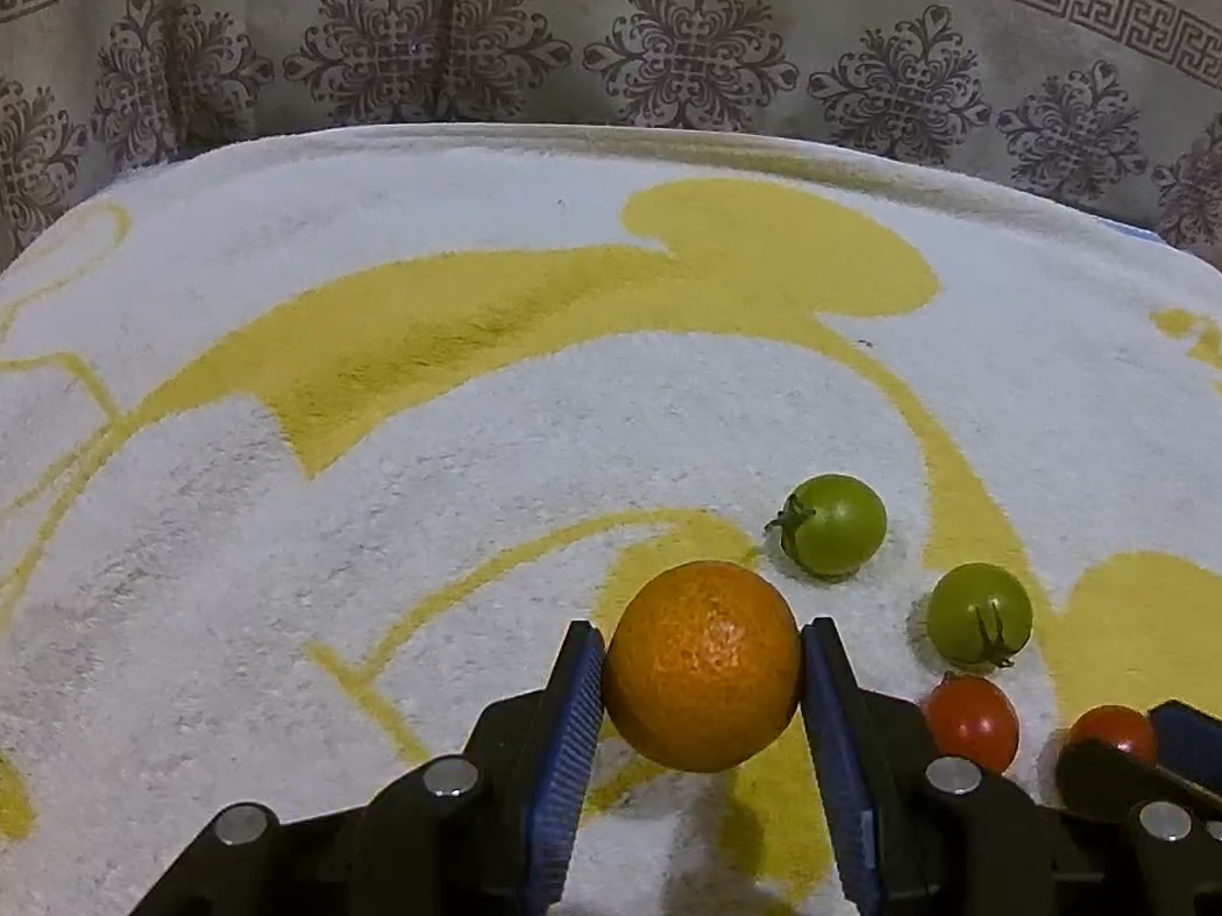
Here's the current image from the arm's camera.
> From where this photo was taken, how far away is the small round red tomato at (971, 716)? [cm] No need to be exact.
Its depth is about 15 centimetres.
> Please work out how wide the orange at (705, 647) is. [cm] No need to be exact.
3 centimetres, roughly.
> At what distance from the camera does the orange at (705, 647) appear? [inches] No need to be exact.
I'd say 4 inches.
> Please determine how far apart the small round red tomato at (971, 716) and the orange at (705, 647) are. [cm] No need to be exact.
It's about 8 centimetres.
